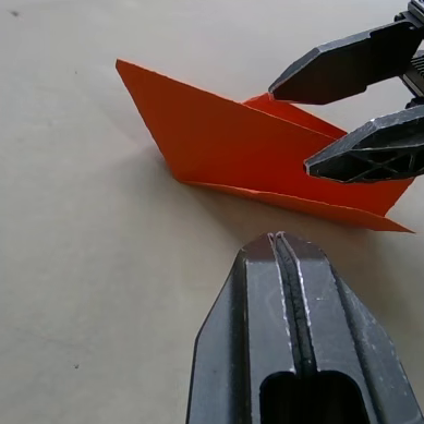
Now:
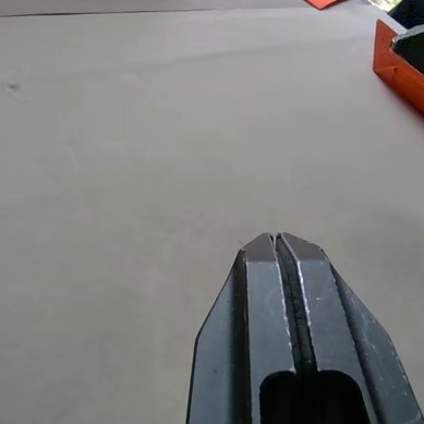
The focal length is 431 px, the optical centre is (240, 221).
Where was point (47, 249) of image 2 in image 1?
[68, 179]
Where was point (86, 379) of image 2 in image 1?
[116, 297]
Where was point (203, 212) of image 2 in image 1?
hidden
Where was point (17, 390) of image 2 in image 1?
[56, 307]
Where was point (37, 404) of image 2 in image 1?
[75, 319]
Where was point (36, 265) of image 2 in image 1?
[59, 194]
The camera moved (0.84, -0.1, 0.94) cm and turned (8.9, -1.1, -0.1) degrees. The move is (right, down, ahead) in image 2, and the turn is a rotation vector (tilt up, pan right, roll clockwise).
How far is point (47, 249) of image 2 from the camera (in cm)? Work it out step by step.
Match in image 1: (68, 179)
Lens distortion: small
Corrected for the turn = (68, 179) rotated by (-8.9, 1.1, 0.1) degrees = (78, 246)
Disparity in x = 78 − 47 = 31 px
Pixels from centre = 78 − 240 = -162 px
Depth = (focal length × move right − pixels from centre × move ahead) / disparity = (431 × 0.84 − (-162) × 0.94) / 31 = (362.04 − (-152.28)) / 31 = 514.32 / 31 = 16.6 cm
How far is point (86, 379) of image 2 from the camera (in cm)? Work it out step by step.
Match in image 1: (116, 297)
Lens distortion: small
Corrected for the turn = (116, 297) rotated by (-8.9, 1.1, 0.1) degrees = (120, 368)
Disparity in x = 120 − 86 = 34 px
Pixels from centre = 120 − 240 = -120 px
Depth = (focal length × move right − pixels from centre × move ahead) / disparity = (431 × 0.84 − (-120) × 0.94) / 34 = (362.04 − (-112.8)) / 34 = 474.84 / 34 = 14.0 cm
